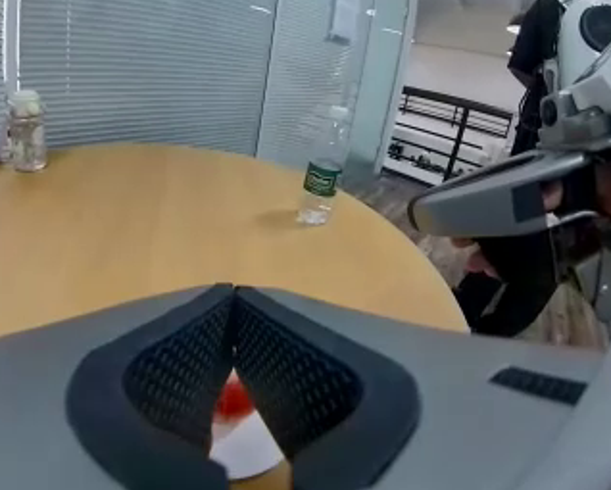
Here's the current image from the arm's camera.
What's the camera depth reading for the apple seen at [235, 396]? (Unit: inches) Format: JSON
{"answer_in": 8.6}
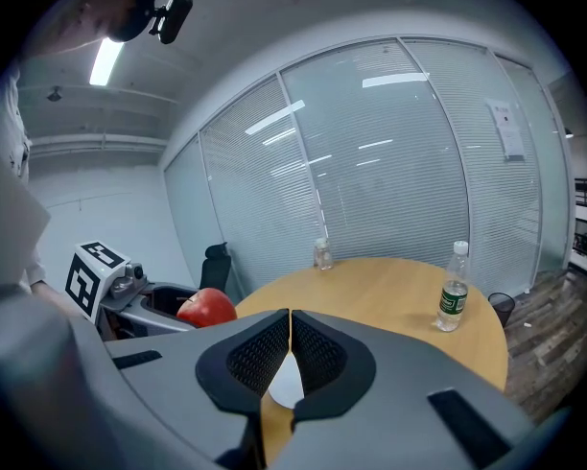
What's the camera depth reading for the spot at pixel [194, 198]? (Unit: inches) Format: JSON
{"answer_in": 59.6}
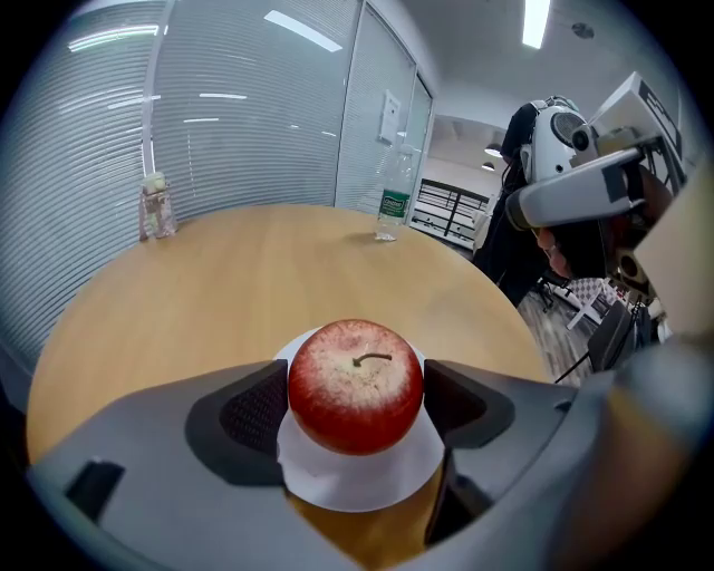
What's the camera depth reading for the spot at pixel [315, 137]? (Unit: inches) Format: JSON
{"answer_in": 30.9}
